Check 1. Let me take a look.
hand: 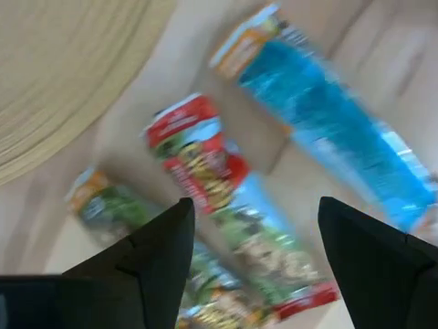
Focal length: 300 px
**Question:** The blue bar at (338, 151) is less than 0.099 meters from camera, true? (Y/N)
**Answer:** N

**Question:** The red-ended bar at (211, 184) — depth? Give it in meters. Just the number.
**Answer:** 0.132

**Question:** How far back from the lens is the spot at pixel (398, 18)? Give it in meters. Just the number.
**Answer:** 0.134

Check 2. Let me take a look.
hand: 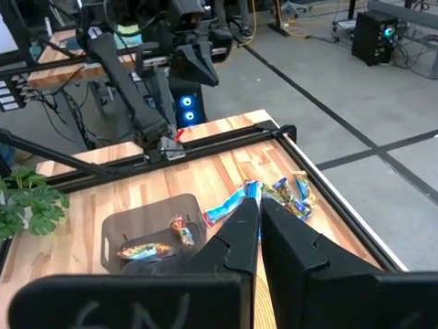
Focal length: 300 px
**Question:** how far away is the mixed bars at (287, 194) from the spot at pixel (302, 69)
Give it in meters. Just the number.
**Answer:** 3.084

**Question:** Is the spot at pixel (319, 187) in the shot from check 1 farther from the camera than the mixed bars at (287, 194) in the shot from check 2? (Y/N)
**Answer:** N

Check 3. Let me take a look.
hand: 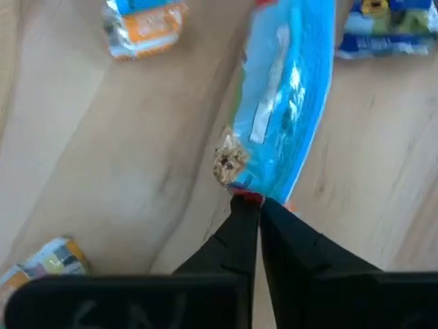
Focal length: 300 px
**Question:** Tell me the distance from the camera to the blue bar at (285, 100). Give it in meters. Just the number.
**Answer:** 0.103

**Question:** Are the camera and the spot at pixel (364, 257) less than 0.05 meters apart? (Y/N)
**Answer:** N

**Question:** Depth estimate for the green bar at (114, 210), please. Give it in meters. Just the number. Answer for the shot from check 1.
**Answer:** 0.137

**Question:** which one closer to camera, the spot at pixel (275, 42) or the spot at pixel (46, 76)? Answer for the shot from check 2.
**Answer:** spot at pixel (46, 76)

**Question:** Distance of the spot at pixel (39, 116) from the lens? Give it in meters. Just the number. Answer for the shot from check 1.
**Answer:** 0.147

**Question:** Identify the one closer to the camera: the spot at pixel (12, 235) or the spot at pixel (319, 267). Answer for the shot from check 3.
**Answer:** spot at pixel (319, 267)

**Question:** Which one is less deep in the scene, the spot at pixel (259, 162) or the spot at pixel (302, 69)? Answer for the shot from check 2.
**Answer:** spot at pixel (259, 162)

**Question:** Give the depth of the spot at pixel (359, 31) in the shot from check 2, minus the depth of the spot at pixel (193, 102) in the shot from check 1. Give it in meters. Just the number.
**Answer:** 3.223

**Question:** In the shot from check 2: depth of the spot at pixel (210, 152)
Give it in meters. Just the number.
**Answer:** 0.883

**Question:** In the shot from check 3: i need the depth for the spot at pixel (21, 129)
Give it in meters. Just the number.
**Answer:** 0.129

